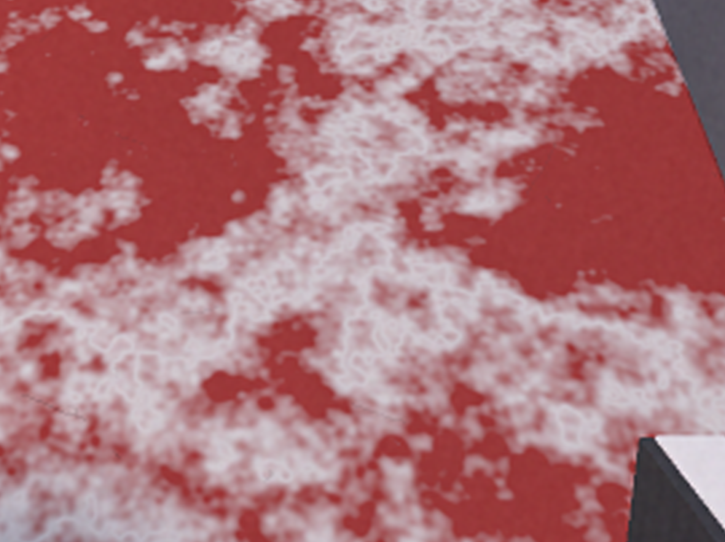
depth from camera for the surface at [20, 71]
Reply in plain English.
Answer: The surface at [20, 71] is at a depth of 290 millimetres.
Estimate the true distance between the surface at [371, 218] and the surface at [20, 71]. Reply in plain English.
Answer: Measured in 3D, the distance from the surface at [371, 218] to the surface at [20, 71] is 106 millimetres.
Judging from the image, how far is the surface at [667, 89] from the surface at [106, 28]? Reply in plain English.
Answer: The real-world distance between the surface at [667, 89] and the surface at [106, 28] is approximately 153 millimetres.
Has the surface at [667, 89] got more than 600 millimetres of space between it and the camera?
Answer: No
Give me the depth of the surface at [554, 165]. Reply in plain English.
Answer: From the lens, the surface at [554, 165] is about 285 millimetres away.
